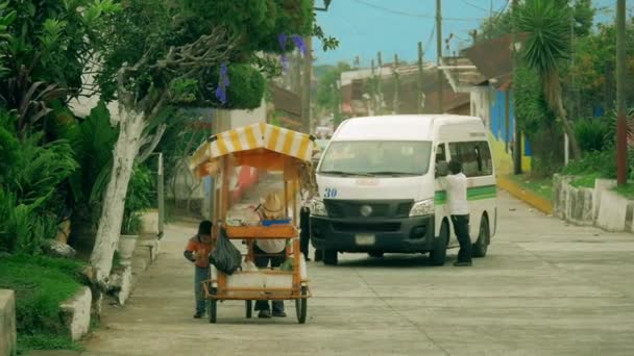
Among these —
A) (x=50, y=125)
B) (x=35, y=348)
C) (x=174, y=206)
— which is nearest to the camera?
(x=35, y=348)

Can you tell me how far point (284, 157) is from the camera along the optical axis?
51.2 feet

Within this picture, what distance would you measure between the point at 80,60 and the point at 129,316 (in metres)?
3.74

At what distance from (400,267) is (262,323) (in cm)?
721

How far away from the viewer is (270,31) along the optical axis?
1603 cm

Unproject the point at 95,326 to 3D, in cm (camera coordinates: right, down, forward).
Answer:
(-218, 146, 1373)

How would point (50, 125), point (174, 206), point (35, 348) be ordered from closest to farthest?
1. point (35, 348)
2. point (50, 125)
3. point (174, 206)

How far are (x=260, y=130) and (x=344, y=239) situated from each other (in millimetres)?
6567

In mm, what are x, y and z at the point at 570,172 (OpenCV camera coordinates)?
(6488, -147, 35719)

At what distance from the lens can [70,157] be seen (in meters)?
15.7

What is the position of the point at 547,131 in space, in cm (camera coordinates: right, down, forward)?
(748, -150, 4528)

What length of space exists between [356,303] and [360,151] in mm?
5548

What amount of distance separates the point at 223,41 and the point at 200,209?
57.6 feet

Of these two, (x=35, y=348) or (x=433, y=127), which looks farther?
(x=433, y=127)

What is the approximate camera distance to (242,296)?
47.3 ft

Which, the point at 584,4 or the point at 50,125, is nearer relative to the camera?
the point at 50,125

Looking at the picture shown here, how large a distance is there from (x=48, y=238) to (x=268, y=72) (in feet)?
17.8

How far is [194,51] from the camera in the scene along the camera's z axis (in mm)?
16984

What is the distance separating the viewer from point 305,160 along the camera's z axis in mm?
15062

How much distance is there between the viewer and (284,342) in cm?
1294

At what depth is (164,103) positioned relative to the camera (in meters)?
16.8

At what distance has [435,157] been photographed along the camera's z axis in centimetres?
2155

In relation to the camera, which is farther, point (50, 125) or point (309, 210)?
point (309, 210)
